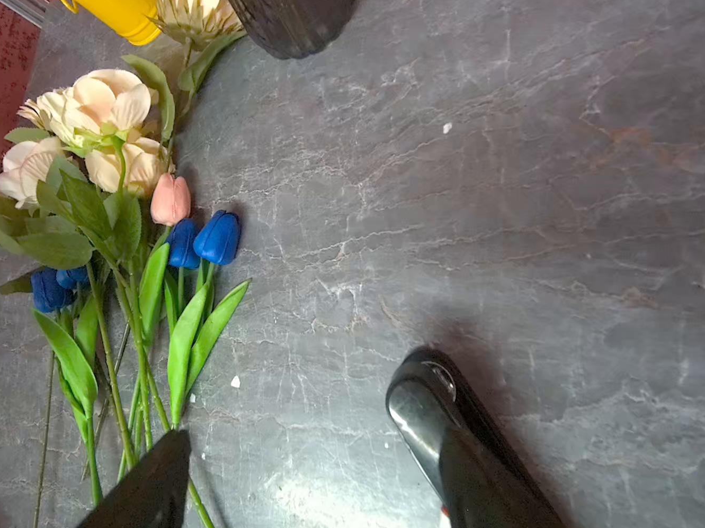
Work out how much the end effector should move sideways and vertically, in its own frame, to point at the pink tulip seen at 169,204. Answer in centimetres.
left 13.0 centimetres; down 2.4 centimetres
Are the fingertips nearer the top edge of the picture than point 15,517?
yes
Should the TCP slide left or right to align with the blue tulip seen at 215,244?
left
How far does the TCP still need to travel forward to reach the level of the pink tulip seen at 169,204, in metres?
0.245 metres
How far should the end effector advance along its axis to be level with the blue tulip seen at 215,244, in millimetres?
200 millimetres
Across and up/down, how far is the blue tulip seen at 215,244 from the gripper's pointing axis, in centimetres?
left 7.9 centimetres; down 3.9 centimetres
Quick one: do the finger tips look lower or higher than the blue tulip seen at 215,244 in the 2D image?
lower
